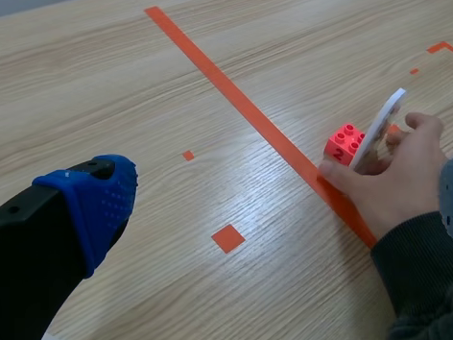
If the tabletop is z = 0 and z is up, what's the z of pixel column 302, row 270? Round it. Pixel column 302, row 270 is 0.00 m above the tabletop.
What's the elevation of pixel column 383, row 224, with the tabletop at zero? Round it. Pixel column 383, row 224 is 0.05 m above the tabletop.
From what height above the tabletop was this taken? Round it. The lens's height over the tabletop is 0.28 m.
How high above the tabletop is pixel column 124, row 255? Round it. Measured up from the tabletop, pixel column 124, row 255 is at 0.00 m.
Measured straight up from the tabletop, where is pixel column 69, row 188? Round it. Relative to the tabletop, the height of pixel column 69, row 188 is 0.20 m.
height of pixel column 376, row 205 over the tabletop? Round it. Relative to the tabletop, the height of pixel column 376, row 205 is 0.04 m.
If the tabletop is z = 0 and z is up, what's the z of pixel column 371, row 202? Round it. Pixel column 371, row 202 is 0.04 m above the tabletop.
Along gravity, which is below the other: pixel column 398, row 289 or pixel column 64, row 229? The one that's lower is pixel column 398, row 289.
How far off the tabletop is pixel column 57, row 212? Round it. Relative to the tabletop, the height of pixel column 57, row 212 is 0.20 m.
